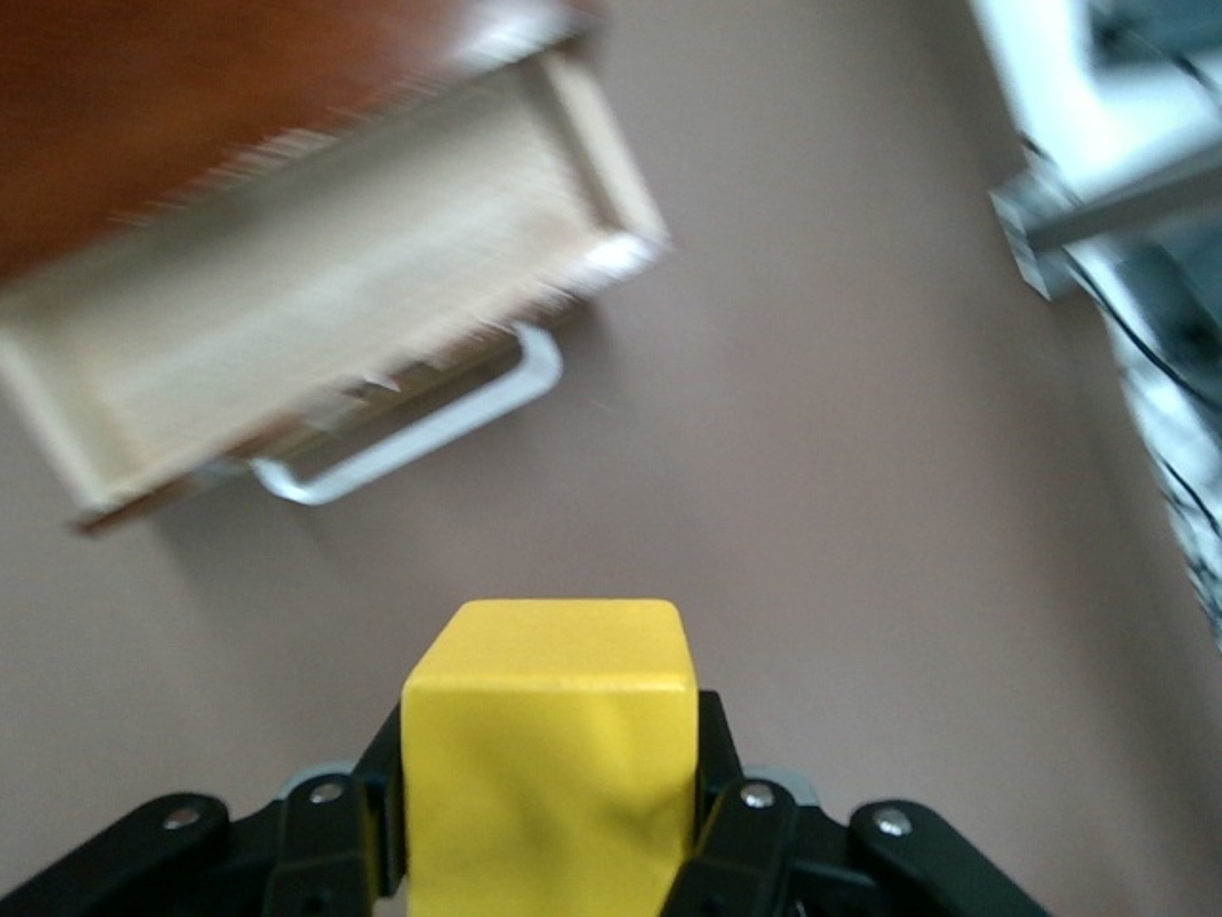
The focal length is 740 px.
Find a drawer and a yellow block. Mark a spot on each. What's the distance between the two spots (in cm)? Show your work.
Drawer: at (180, 352), depth: about 41.3 cm
Yellow block: at (548, 711), depth: about 13.1 cm
Offset across the image: about 25.6 cm
Depth offset = 41.3 - 13.1 = 28.2 cm
Distance = sqrt(offset across the image^2 + depth offset^2) = sqrt(25.6^2 + 28.2^2) = 38.1 cm
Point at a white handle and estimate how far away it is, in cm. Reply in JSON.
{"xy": [541, 367], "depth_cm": 55.8}
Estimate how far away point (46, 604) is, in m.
0.53
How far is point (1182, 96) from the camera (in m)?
0.55
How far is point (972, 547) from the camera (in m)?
0.61
